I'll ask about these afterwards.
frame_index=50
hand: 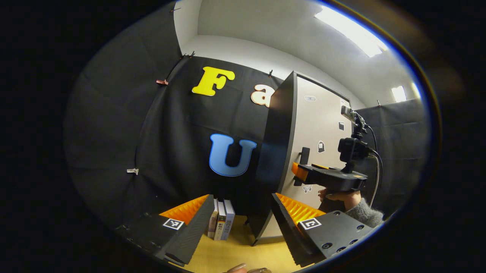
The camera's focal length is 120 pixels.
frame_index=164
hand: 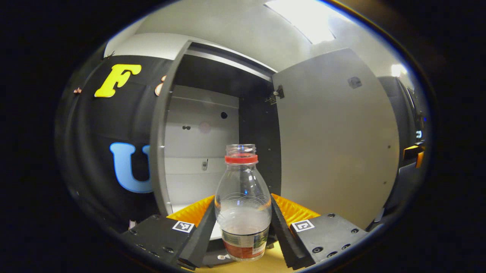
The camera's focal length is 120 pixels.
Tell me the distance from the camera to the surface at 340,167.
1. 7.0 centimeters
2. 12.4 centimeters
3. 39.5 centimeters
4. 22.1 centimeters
4. 22.1 centimeters
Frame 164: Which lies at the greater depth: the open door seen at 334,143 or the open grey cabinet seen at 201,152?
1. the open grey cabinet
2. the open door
1. the open grey cabinet
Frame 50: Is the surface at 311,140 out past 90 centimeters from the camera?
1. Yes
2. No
2. No
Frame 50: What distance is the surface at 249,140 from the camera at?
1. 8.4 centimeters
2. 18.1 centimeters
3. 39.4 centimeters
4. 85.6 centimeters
4. 85.6 centimeters
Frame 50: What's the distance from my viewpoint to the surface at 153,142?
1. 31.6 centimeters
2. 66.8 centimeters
2. 66.8 centimeters
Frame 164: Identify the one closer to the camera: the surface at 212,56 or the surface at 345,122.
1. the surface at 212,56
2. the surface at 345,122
2. the surface at 345,122
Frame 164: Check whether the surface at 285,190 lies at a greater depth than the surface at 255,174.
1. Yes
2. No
1. Yes
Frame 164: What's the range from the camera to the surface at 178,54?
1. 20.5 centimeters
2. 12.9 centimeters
1. 20.5 centimeters
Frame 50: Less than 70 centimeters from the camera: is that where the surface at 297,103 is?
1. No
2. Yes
2. Yes
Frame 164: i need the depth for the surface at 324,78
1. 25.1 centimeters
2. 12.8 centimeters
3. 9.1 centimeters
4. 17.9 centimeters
1. 25.1 centimeters
